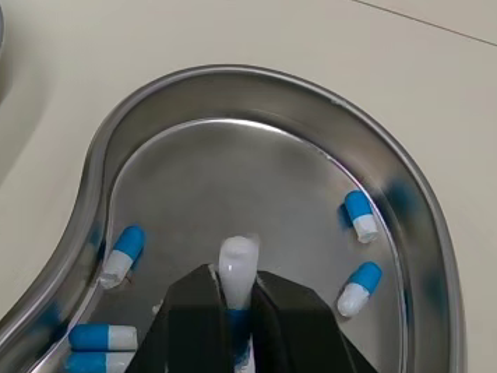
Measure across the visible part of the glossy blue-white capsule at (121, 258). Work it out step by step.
Actual size ≈ 2.1 cm
Edge pixels: (105, 288), (139, 228)
Size in pixels = √((139 − 105)² + (288 − 228)²) = 69 px
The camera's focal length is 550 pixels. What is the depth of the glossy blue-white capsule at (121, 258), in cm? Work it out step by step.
Depth = focal length × actual size / size in pixels = 550 × 2.1 / 69 = 16.7 cm
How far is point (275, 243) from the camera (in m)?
0.177
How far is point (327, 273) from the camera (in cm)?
17.4
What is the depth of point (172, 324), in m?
0.076
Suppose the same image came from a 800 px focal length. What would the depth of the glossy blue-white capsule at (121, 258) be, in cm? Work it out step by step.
Depth = focal length × actual size / size in pixels = 800 × 2.1 / 69 = 24.3 cm
